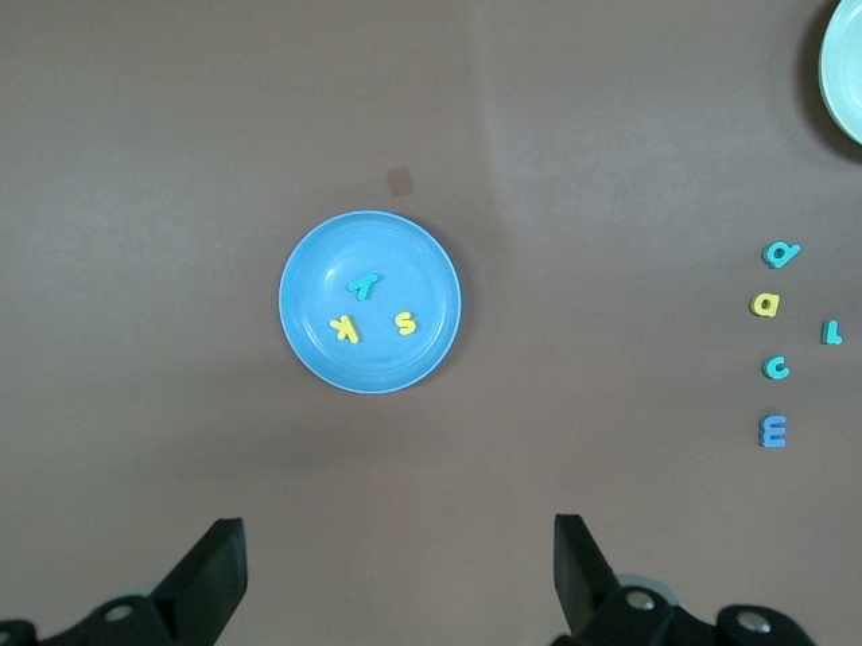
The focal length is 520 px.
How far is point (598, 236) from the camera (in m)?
0.566
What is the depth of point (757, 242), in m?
0.559
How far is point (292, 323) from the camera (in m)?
0.576
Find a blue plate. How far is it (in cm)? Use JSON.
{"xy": [369, 292], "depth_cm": 58.1}
